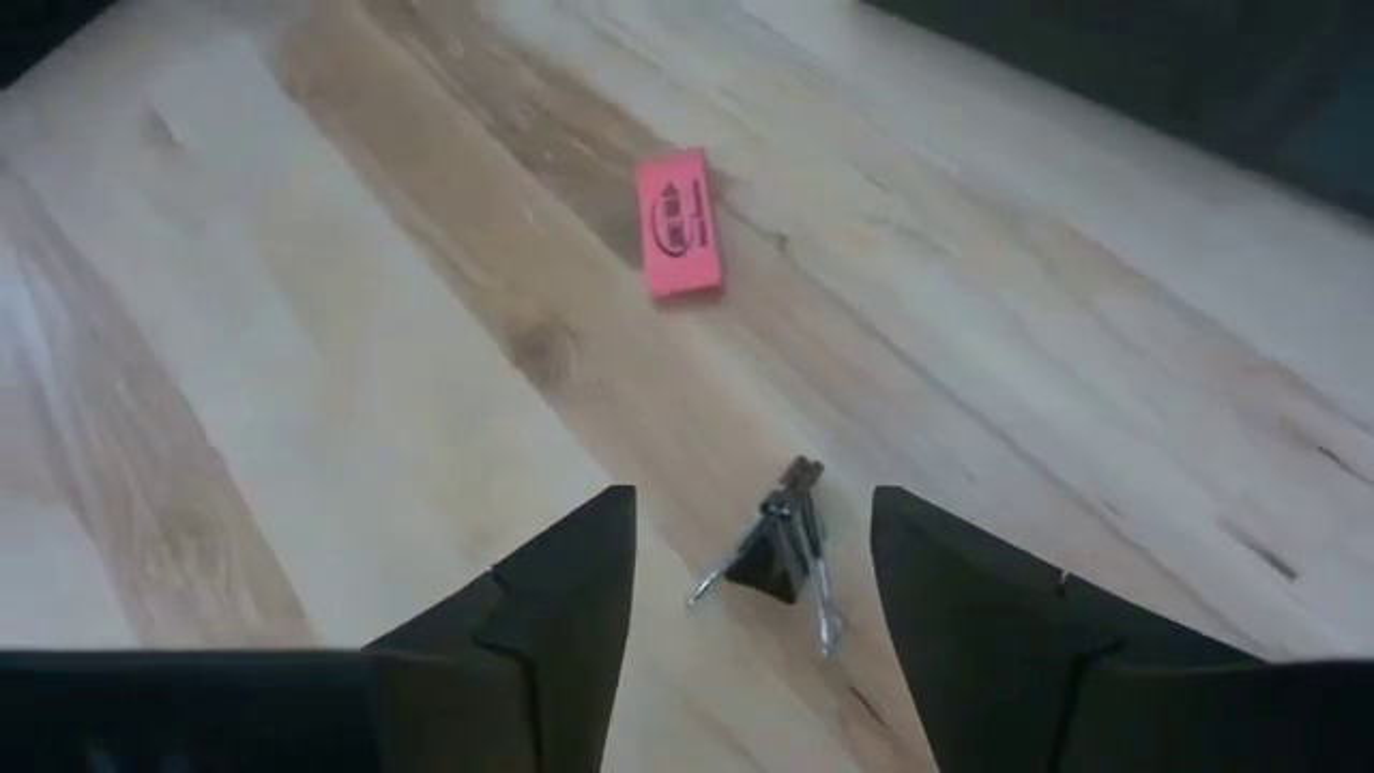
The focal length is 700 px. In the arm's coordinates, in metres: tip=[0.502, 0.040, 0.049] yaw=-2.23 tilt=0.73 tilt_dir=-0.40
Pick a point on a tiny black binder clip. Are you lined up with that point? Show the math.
Tiny black binder clip: at (778, 550)
Spot straight below the gripper: (780, 538)
Gap right in the picture ≈ -0.001 m
Gap up in the picture ≈ -0.002 m
Picture right, in the arm's axes = (cos(yaw), sin(yaw)) = (cos(-2.23), sin(-2.23)) = (-0.612, -0.790)
Picture up, in the arm's axes = (-sin(yaw), cos(yaw)) = (0.790, -0.612)
Move = gap right × picture right + gap up × picture up = -0.001 × (-0.612, -0.790) + (-0.002) × (0.790, -0.612) = (-0.001, 0.002) m
Target = tip + move = (0.502, 0.040) + (-0.001, 0.002) = (0.501, 0.042) m
Distance to move = √((-0.001)² + 0.002²) = 0.002 m
Lined up (within 0.02 m)? 0.002 < 0.02, so yes
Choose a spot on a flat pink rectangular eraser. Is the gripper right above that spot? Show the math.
Flat pink rectangular eraser: at (681, 222)
Spot straight below the gripper: (780, 538)
Gap right in the picture ≈ -0.026 m
Gap up in the picture ≈ 0.092 m
Picture right, in the arm's axes = (cos(yaw), sin(yaw)) = (cos(-2.23), sin(-2.23)) = (-0.612, -0.790)
Picture up, in the arm's axes = (-sin(yaw), cos(yaw)) = (0.790, -0.612)
Move = gap right × picture right + gap up × picture up = -0.026 × (-0.612, -0.790) + 0.092 × (0.790, -0.612) = (0.089, -0.036) m
Target = tip + move = (0.502, 0.040) + (0.089, -0.036) = (0.591, 0.004) m
Distance to move = √(0.089² + (-0.036)²) = 0.096 m
Lined up (within 0.02 m)? 0.096 ≥ 0.02, so no
